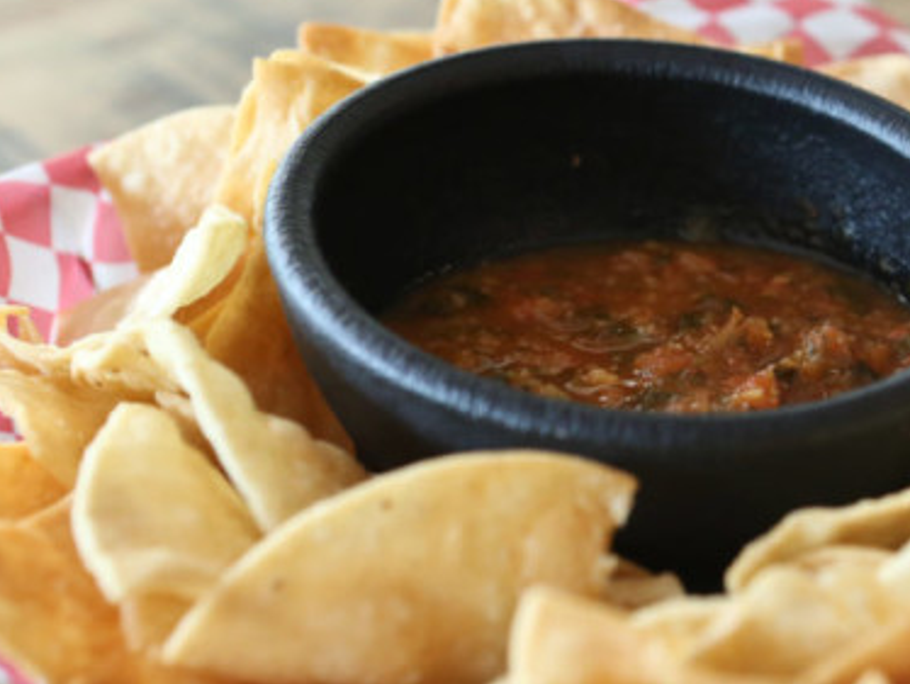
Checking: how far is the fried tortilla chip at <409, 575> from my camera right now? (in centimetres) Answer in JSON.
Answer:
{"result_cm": 39.6}
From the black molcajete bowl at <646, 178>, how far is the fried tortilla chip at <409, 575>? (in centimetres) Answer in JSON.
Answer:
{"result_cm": 13.5}
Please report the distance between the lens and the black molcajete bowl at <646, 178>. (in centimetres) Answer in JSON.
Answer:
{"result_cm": 51.1}
